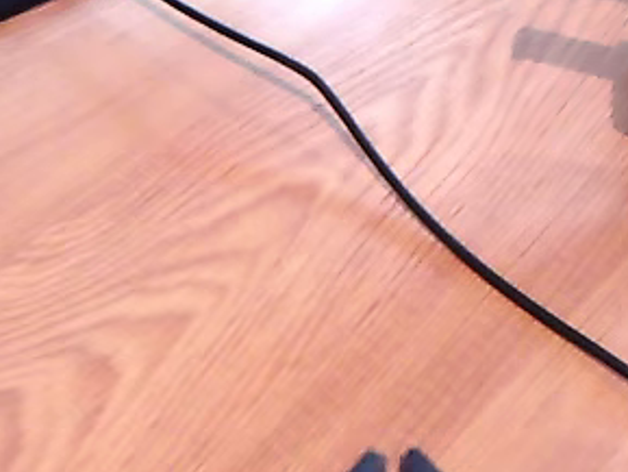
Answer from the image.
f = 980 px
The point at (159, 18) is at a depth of 43 centimeters.
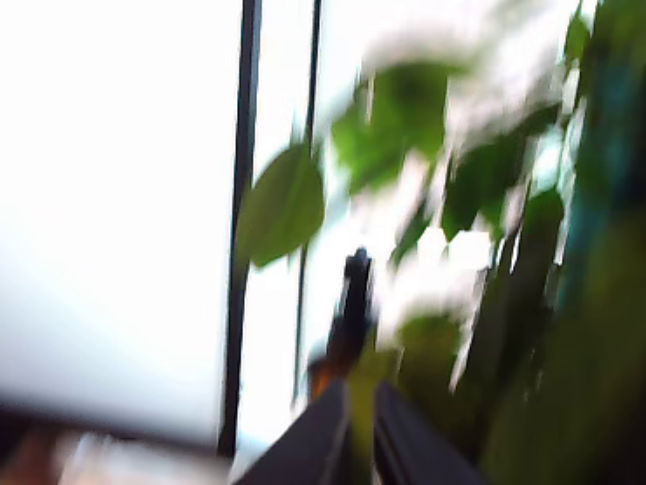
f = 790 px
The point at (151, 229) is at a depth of 37 centimeters.
